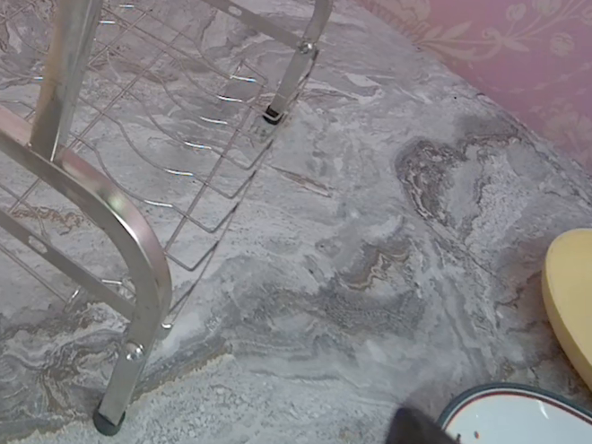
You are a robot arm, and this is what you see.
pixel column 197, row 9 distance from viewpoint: 64 cm.
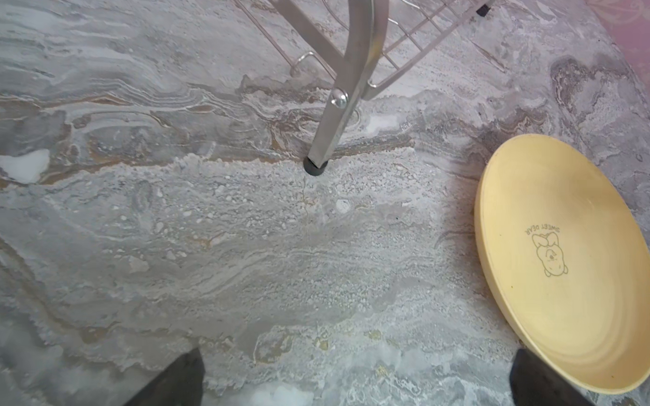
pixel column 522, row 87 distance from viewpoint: 34 cm.
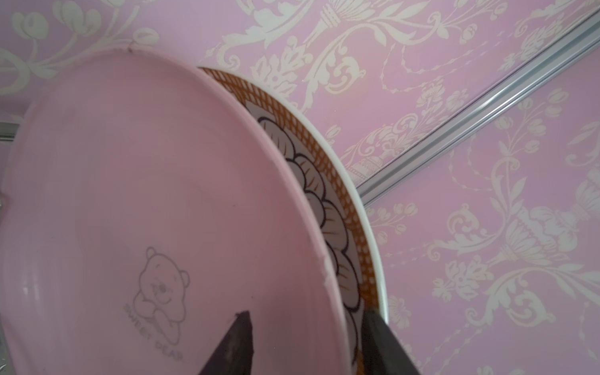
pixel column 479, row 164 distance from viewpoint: 45 cm.
